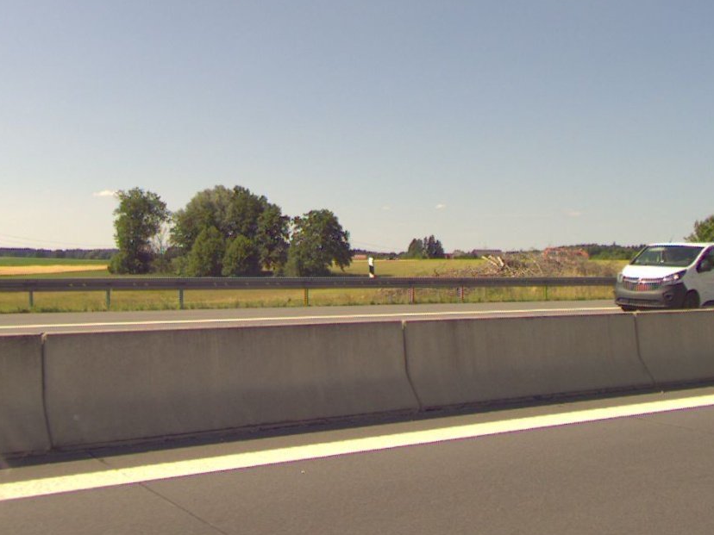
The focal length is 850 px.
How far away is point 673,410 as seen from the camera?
8.44m

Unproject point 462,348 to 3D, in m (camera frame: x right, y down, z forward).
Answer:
(0.99, 0.76, 8.65)

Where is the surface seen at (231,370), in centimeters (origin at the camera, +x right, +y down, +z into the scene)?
(-104, 81, 691)

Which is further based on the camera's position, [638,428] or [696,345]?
[696,345]

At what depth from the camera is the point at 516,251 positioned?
55865mm

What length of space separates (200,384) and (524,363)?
3.82m

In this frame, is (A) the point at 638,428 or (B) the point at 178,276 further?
(B) the point at 178,276

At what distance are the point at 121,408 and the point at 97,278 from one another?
47.6 feet

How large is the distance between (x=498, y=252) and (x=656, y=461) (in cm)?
4851

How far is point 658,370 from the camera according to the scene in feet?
34.1

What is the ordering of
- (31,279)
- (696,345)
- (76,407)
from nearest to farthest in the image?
(76,407) → (696,345) → (31,279)

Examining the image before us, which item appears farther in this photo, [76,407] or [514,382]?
[514,382]

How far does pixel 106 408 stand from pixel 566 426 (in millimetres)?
3890

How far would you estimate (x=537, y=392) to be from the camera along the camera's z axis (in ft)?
29.9

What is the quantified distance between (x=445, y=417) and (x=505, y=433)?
542mm

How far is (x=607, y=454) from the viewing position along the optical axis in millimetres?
6519

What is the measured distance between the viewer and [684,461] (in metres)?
6.41

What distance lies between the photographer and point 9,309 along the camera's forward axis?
1705 centimetres

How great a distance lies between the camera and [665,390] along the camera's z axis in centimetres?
930

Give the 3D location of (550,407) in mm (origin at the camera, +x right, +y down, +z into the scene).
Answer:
(1703, 1214, 8197)

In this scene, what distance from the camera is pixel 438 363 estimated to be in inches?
330

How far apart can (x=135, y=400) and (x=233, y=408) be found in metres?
0.85

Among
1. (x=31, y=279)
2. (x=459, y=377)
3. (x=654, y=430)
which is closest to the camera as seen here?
(x=654, y=430)
